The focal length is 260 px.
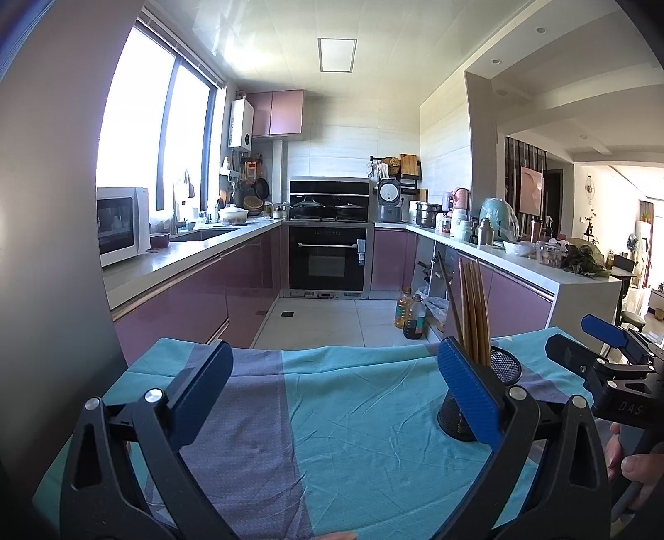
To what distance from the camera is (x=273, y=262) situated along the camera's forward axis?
2178mm

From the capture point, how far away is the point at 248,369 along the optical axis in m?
0.364

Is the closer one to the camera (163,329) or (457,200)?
(163,329)

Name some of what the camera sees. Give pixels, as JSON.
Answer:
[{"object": "holder", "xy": [498, 374]}]

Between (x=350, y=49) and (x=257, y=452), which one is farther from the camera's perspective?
(x=350, y=49)

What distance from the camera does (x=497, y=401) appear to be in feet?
0.209

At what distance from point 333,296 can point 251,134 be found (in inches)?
75.18

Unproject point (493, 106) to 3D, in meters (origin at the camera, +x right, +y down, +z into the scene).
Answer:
(1.293, -1.324, 1.469)

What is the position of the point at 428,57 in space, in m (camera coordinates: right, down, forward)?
(0.752, -1.694, 1.430)

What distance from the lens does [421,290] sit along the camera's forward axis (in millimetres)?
2011

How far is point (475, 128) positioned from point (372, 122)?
53.94 inches

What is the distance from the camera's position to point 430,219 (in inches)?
82.10

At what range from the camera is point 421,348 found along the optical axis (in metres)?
0.430

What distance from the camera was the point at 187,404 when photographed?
6.7cm

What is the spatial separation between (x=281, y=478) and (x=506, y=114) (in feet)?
11.522

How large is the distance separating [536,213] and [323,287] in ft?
10.543

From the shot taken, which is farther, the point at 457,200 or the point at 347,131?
the point at 347,131

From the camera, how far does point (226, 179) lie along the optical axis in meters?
2.134
